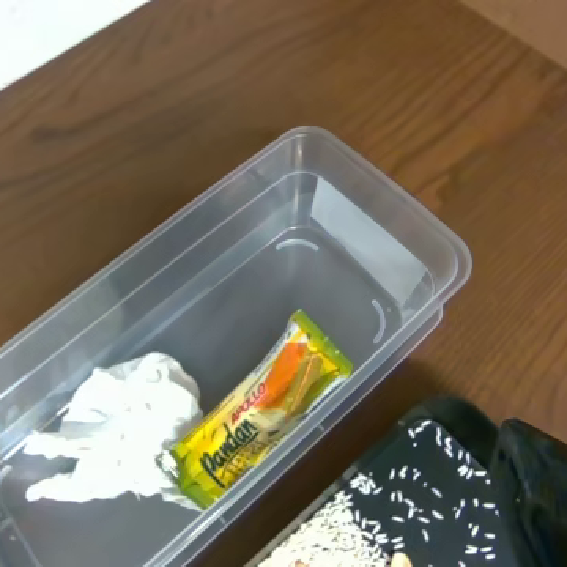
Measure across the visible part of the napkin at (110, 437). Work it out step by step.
Actual size ≈ 8.1 cm
Endpoints: (109, 499), (113, 366)
Size in the image = √((113 - 109)² + (499 - 366)²) = 133 px
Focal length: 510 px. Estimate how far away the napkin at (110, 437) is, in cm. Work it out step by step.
Depth = focal length × actual size / size in the image = 510 × 8.1 / 133 = 31.1 cm
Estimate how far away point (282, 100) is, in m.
0.451
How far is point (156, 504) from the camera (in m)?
0.319
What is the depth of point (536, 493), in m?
0.082
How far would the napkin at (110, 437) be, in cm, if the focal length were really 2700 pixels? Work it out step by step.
Depth = focal length × actual size / size in the image = 2700 × 8.1 / 133 = 164.4 cm
